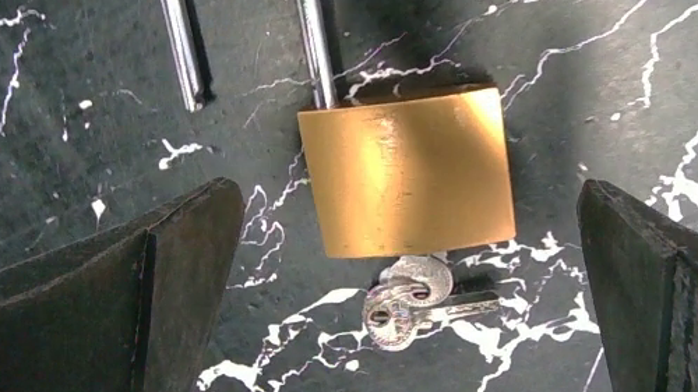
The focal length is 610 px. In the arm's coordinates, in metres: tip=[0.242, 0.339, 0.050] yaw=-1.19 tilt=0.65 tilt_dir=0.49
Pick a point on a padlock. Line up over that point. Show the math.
Padlock: pixel (405, 155)
Where the gripper would land: (415, 165)
Offset right in the image ~ -0.003 m
Offset up in the image ~ 0.003 m
Image right, in the arm's axes = (cos(yaw), sin(yaw)) = (cos(-1.19), sin(-1.19)) = (0.372, -0.928)
Image up, in the arm's axes = (-sin(yaw), cos(yaw)) = (0.928, 0.372)
Move = offset right * image right + offset up * image up = -0.003 * (0.372, -0.928) + 0.003 * (0.928, 0.372) = (0.002, 0.004) m
New position = tip + move = (0.242, 0.339) + (0.002, 0.004) = (0.244, 0.343) m
Distance to move = sqrt(0.002**2 + 0.004**2) = 0.004 m
Lined up before moving (within 0.02 m)? 0.004 < 0.02, so yes
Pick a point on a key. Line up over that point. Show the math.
Key: pixel (422, 268)
Where the gripper would land: (415, 165)
Offset right in the image ~ 0.001 m
Offset up in the image ~ -0.035 m
Image right, in the arm's axes = (cos(yaw), sin(yaw)) = (cos(-1.19), sin(-1.19)) = (0.372, -0.928)
Image up, in the arm's axes = (-sin(yaw), cos(yaw)) = (0.928, 0.372)
Move = offset right * image right + offset up * image up = 0.001 * (0.372, -0.928) + (-0.035) * (0.928, 0.372) = (-0.032, -0.014) m
New position = tip + move = (0.242, 0.339) + (-0.032, -0.014) = (0.210, 0.325) m
Distance to move = sqrt((-0.032)**2 + (-0.014)**2) = 0.035 m
Lined up before moving (within 0.02 m)? 0.035 >= 0.02, so no
